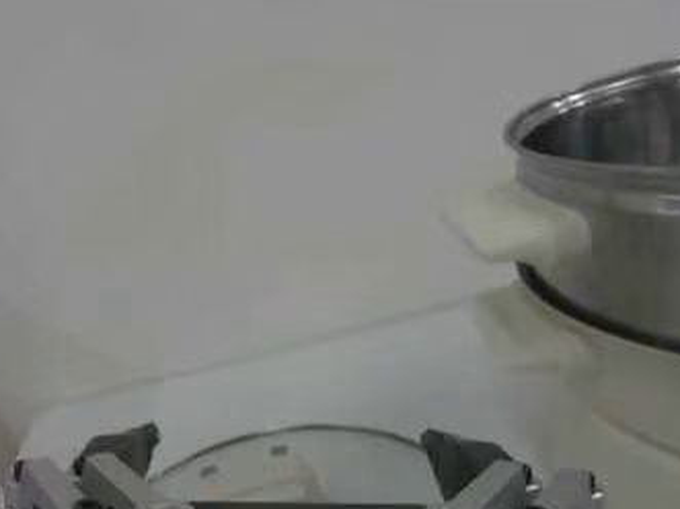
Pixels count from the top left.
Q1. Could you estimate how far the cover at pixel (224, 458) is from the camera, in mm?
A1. 500mm

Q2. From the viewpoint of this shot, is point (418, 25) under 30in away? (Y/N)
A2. Y

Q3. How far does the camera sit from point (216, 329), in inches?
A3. 25.3in

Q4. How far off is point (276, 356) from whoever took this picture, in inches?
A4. 25.5in

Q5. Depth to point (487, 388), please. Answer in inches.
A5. 21.0in

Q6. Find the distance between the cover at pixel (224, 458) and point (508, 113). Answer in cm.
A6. 38.7cm

